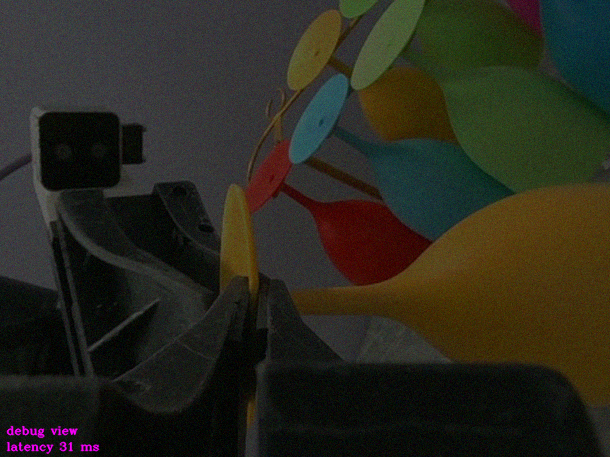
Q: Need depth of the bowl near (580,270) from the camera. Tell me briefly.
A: It's 6.0in away.
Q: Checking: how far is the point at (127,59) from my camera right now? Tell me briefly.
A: The depth is 27.9in.
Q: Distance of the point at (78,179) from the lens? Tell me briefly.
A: 10.7in from the camera.
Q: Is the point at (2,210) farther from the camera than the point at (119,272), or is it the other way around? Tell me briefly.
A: The point at (2,210), it's more distant.
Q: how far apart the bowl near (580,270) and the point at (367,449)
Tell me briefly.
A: ~5.6in
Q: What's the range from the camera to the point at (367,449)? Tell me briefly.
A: It's 1.2in away.
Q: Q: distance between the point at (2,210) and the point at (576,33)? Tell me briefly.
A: The distance is about 25.4in.
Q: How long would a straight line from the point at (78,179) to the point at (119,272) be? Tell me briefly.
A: I get 2.9in.
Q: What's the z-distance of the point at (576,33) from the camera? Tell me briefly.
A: It's 12.5in away.
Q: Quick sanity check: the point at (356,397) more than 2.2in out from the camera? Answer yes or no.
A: No
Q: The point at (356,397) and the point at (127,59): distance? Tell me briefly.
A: Around 29.9in, point to point.
